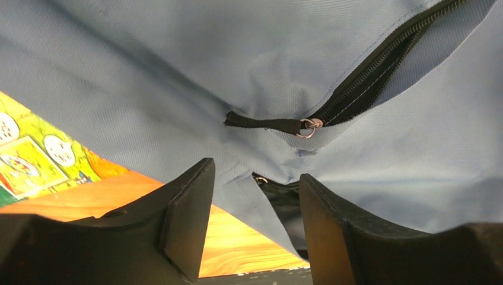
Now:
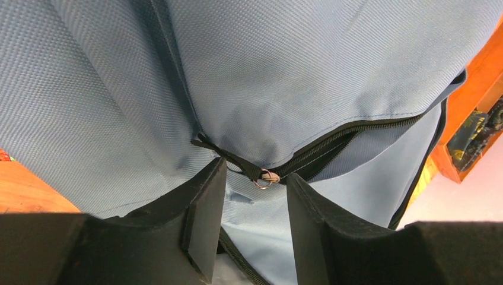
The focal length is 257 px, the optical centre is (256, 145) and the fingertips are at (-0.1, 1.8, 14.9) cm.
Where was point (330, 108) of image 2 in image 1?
[360, 23]
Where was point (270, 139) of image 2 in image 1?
[297, 87]
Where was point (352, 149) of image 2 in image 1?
[418, 55]
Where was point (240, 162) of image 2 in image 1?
[272, 124]
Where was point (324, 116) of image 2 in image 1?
[359, 35]
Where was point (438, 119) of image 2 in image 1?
out of view
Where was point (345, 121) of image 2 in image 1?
[393, 27]
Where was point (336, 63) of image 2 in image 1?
out of view
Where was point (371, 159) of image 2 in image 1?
[447, 57]
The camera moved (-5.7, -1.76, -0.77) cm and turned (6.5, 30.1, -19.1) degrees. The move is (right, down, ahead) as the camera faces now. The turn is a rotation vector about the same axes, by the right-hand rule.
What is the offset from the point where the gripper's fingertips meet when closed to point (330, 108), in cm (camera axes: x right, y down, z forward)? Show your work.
Match in image 1: (360, 23)
Lens distortion: small
With the camera's turn undone = (360, 23) rotated by (-6.5, -30.1, 19.1) degrees = (246, 80)
Shift in x = 246 - 330 = -84 px
Pixels from centre = 246 - 256 = -10 px
Depth = (focal length * move right - pixels from centre * move ahead) / shift = (257 * (-5.7) - (-10) * (-0.77)) / (-84) = (-1464.9 - 7.7) / (-84) = -1472.6 / (-84) = 17.5 cm
Right of the camera = (x - centre x) * depth / focal length = (330 - 256) * 17.5 / 257 = 5.0 cm
Down from the camera = (y - centre y) * depth / focal length = (108 - 145) * 17.5 / 257 = -2.5 cm
Offset = (right, down, depth) - fingertips = (5.0, -2.5, 17.5) - (-0.1, 1.8, 14.9) = (5.1, -4.3, 2.6) cm
Between the fingers? no
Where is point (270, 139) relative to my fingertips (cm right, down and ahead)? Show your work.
Match in image 1: (297, 87)
Lens distortion: small
With the camera's turn undone = (297, 87) rotated by (-6.5, -30.1, 19.1) degrees = (173, 109)
Shift in x = 173 - 270 = -97 px
Pixels from centre = 173 - 256 = -83 px
Depth = (focal length * move right - pixels from centre * move ahead) / shift = (257 * (-5.7) - (-83) * (-0.77)) / (-97) = (-1464.9 - 63.91) / (-97) = -1528.81 / (-97) = 15.8 cm
Right of the camera = (x - centre x) * depth / focal length = (270 - 256) * 15.8 / 257 = 0.9 cm
Down from the camera = (y - centre y) * depth / focal length = (139 - 145) * 15.8 / 257 = -0.4 cm
Offset = (right, down, depth) - fingertips = (0.9, -0.4, 15.8) - (-0.1, 1.8, 14.9) = (1.0, -2.2, 0.9) cm
Between the fingers? no
